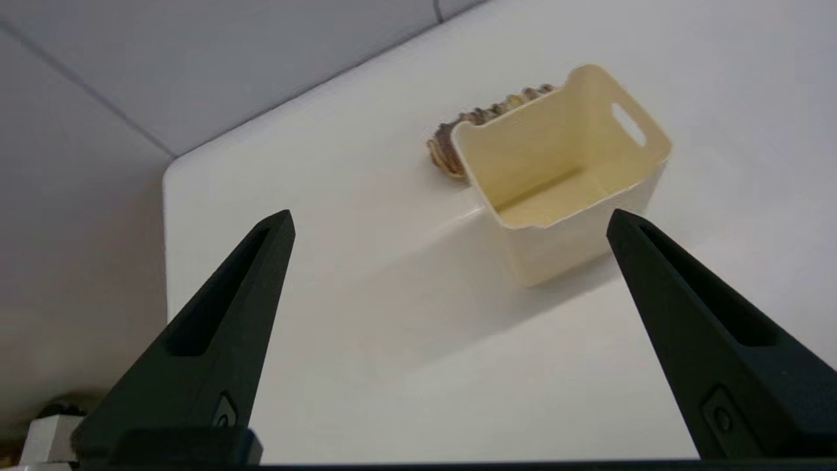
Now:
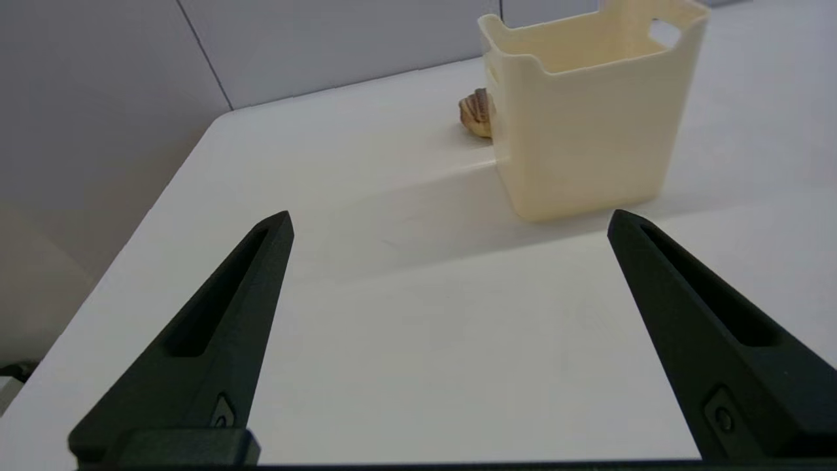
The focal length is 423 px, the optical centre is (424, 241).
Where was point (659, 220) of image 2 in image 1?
hidden
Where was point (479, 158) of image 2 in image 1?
[463, 207]
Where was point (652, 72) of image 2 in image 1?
[628, 198]
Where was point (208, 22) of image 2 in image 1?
[115, 82]
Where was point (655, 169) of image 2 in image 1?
hidden
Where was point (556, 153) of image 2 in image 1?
[548, 256]
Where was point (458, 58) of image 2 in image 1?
[396, 39]
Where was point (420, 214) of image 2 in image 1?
[429, 290]
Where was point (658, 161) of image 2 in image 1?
hidden
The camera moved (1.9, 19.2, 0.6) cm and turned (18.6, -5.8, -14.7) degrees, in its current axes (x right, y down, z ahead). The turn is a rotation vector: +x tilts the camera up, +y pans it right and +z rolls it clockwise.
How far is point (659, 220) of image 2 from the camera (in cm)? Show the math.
Same point in image 1: hidden, so can't triangulate
Depth ≈ 29.2 cm
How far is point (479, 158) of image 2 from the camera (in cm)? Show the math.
Same point in image 1: (463, 207)
Lens distortion: small
With the camera's turn undone = (463, 207) rotated by (-18.6, 5.8, 14.7) degrees = (498, 363)
Disparity in y = 363 − 158 = 205 px
Pixels from centre = 363 − 241 = 122 px
Depth = (focal length × move down − pixels from centre × move ahead) / disparity = (423 × 19.2 − 122 × 0.6) / 205 = (8121.6 − 73.2) / 205 = 8048.4 / 205 = 39.3 cm
